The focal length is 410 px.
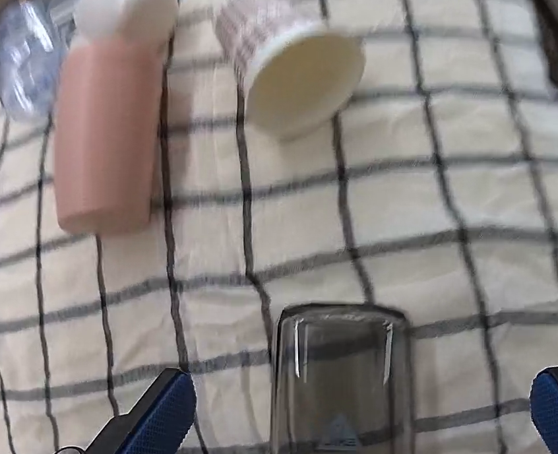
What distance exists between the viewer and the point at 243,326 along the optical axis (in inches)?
8.77

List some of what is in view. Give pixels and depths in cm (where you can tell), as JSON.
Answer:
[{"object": "clear smoky-grey cup", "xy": [341, 410]}, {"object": "checked tablecloth", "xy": [423, 212], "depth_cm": 21.9}]

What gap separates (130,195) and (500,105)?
233 mm

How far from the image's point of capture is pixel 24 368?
0.247 m

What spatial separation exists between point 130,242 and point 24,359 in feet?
0.419

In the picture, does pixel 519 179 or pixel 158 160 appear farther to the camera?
pixel 158 160

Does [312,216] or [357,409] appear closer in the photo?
[357,409]

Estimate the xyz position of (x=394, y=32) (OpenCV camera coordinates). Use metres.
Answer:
(0.076, -0.140, 0.257)

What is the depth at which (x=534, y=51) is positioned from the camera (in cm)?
23.5

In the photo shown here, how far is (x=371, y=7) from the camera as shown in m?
0.267

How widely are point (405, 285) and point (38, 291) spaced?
0.253 meters

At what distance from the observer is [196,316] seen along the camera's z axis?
0.230 meters

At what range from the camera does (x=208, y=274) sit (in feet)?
0.773

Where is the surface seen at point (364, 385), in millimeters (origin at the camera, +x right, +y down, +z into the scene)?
(43, 84, 201)

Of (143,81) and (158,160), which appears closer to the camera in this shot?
(143,81)

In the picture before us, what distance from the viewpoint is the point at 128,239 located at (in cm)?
25.3

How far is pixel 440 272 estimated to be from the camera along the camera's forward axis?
0.683 feet

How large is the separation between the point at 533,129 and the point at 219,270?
216 mm
